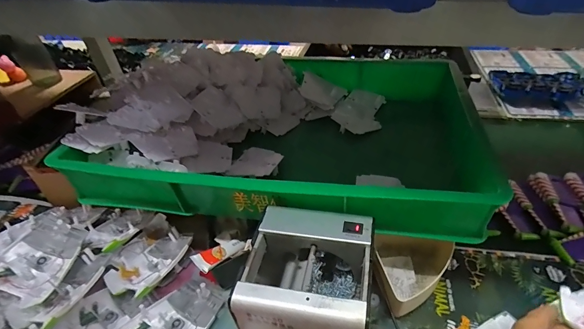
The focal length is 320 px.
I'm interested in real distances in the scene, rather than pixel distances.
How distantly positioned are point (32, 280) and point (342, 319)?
41.5 centimetres

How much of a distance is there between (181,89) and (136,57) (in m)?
0.79

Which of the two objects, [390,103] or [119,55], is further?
[119,55]

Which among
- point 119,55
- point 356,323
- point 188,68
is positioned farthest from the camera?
point 119,55

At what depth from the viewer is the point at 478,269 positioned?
43.4 centimetres

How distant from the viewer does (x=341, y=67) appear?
617 mm

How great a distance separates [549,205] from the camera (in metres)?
0.49

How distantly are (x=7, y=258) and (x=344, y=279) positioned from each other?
443 mm

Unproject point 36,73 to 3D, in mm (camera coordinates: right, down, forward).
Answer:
(-680, -241, 916)

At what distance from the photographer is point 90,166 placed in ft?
1.36

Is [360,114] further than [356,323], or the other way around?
[360,114]

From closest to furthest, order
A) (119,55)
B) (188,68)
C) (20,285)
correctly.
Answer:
(20,285) < (188,68) < (119,55)

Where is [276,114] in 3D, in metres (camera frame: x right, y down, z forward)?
(-0.025, -0.087, 0.562)

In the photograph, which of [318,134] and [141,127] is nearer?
[141,127]

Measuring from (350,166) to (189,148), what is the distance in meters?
0.27

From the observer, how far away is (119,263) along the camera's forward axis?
1.556 feet

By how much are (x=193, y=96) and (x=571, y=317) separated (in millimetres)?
560

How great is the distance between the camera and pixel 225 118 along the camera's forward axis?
0.52 meters

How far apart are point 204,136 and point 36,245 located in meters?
0.28

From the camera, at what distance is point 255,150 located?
1.696 ft

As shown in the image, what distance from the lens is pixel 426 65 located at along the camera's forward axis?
567 millimetres

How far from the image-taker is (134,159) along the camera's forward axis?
1.417ft

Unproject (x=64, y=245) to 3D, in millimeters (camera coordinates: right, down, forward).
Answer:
(-312, 112, 463)
